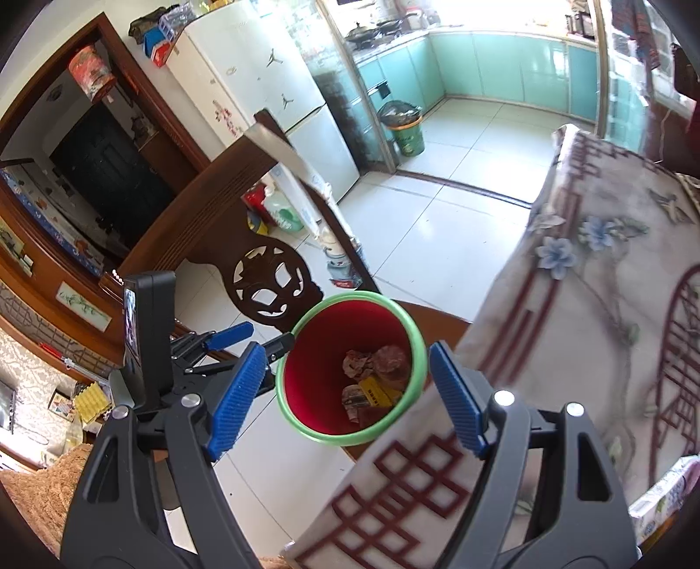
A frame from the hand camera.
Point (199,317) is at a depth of 1.7 m.
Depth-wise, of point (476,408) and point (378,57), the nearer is point (476,408).
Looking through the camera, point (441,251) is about 1.2 m away.
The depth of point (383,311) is 0.4 m.
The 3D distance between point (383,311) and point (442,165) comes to 1.5 m.
